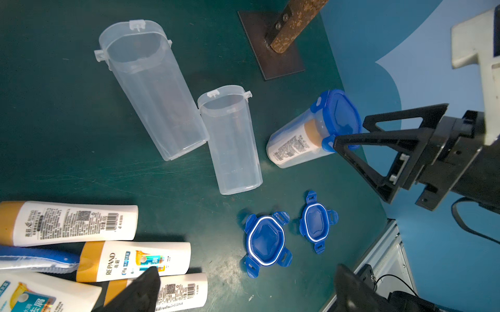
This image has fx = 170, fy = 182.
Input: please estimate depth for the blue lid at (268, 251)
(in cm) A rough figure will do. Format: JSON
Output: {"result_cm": 32}
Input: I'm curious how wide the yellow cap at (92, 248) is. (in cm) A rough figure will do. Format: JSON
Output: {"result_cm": 2}
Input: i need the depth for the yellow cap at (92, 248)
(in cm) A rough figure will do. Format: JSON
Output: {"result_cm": 19}
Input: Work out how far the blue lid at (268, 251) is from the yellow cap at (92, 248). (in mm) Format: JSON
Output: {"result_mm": 256}
